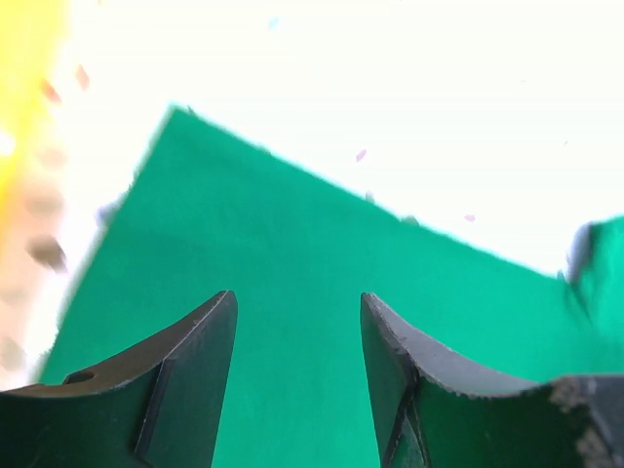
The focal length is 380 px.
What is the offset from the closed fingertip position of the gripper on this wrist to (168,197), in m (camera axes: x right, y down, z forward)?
(-0.081, -0.048, 0.078)

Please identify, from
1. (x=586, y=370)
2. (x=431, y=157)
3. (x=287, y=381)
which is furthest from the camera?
(x=586, y=370)

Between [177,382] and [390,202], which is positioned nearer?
[177,382]

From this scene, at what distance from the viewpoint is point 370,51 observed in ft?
0.87

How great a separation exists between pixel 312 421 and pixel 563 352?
0.870 ft

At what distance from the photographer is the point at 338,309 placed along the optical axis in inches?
10.84

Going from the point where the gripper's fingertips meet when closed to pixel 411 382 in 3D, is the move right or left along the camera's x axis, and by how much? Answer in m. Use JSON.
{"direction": "right", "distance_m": 0.027}

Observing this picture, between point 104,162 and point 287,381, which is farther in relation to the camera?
point 287,381

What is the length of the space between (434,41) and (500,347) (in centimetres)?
26.4

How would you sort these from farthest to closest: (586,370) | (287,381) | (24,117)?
(586,370)
(287,381)
(24,117)

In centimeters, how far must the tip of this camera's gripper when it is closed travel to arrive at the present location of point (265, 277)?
10.8

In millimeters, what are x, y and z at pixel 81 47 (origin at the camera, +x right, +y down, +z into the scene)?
(-128, -102, 203)

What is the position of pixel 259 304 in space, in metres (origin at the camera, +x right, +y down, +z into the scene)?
(-0.039, 0.045, 0.253)

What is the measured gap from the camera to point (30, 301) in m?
0.20

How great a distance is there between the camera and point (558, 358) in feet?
1.22

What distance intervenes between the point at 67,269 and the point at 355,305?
0.605 ft

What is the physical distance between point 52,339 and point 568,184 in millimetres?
422

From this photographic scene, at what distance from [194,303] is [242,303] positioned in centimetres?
3.0

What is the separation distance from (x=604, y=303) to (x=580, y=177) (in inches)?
5.35

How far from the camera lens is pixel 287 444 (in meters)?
0.27

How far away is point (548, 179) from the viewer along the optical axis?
34.1 centimetres

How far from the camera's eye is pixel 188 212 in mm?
231

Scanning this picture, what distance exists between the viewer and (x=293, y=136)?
9.86 inches

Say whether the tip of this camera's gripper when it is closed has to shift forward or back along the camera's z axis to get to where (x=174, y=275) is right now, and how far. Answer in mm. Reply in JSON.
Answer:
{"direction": "forward", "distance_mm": 83}

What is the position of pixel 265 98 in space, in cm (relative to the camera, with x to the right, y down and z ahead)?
(-3.4, -8.8, 24.1)

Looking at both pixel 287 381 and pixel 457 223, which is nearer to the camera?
pixel 287 381

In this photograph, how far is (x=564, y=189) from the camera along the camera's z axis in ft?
1.15
